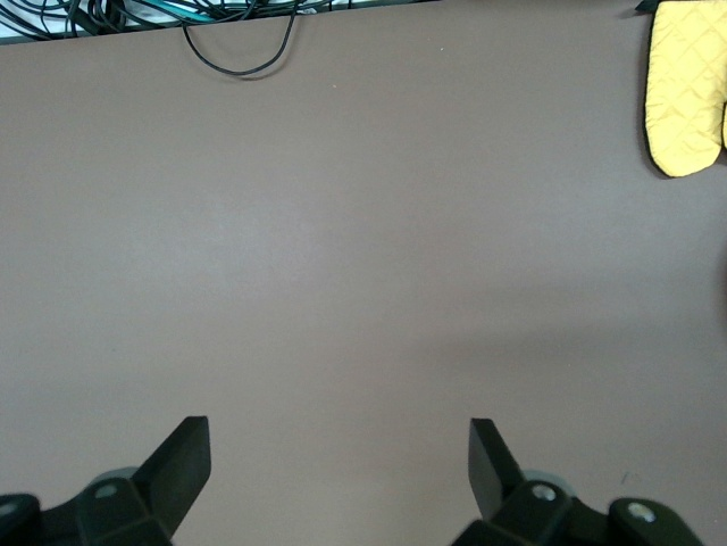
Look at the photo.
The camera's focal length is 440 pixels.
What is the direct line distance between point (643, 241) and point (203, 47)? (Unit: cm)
67.3 cm.
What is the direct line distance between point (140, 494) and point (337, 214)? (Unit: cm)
52.6 cm.
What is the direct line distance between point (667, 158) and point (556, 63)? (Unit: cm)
19.8 cm.
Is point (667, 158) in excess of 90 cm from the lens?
No.
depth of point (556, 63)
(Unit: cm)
60.1 cm.
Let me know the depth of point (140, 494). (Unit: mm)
112 mm.
